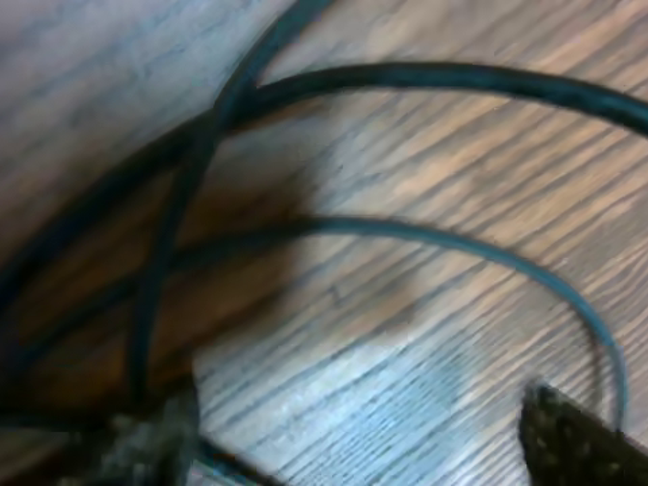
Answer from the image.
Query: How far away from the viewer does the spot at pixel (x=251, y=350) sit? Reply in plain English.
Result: About 0.102 m.
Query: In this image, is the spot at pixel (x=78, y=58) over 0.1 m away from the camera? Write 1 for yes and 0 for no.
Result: 0
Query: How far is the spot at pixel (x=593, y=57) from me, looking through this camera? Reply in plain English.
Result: The spot at pixel (x=593, y=57) sits about 0.111 m away.
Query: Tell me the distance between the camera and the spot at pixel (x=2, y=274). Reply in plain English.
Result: That's 0.086 m.
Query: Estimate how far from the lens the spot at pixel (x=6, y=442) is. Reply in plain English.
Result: Close to 0.092 m.
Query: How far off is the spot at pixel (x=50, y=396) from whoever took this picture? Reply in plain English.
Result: Somewhere near 0.092 m.
